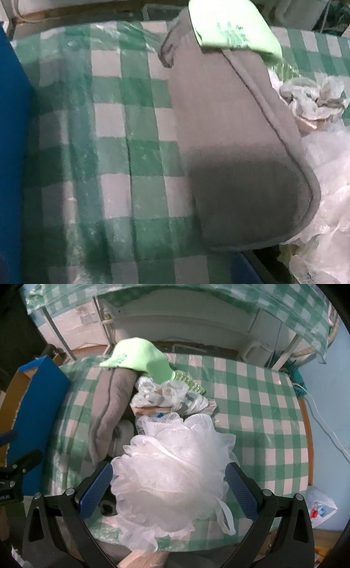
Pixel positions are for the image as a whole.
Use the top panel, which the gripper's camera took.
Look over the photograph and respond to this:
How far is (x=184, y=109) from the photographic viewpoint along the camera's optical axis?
0.741 feet

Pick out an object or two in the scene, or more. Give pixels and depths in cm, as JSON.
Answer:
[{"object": "grey cushion", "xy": [235, 150], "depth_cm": 18.7}, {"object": "tablecloth", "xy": [102, 123], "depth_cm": 23.4}, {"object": "green cloth", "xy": [231, 26], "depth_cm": 22.0}]

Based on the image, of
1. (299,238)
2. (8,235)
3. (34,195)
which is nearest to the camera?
(8,235)

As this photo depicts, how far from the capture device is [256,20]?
0.736ft

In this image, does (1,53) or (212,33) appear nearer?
(1,53)

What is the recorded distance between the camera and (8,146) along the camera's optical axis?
0.176m

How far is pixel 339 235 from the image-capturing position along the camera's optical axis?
162 mm

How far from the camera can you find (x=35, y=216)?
19.7cm

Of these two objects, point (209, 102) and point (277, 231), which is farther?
point (209, 102)

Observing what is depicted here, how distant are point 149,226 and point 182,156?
65 mm

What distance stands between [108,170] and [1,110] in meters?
0.098

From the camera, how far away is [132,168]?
0.742ft

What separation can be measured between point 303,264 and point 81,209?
0.181 meters

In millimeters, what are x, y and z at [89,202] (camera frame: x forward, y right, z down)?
(205, -68, 48)

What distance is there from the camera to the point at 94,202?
20.5cm

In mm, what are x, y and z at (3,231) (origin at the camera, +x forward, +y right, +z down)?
(152, -116, 61)

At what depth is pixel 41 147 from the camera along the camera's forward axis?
22.1cm

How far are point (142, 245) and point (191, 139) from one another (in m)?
0.092
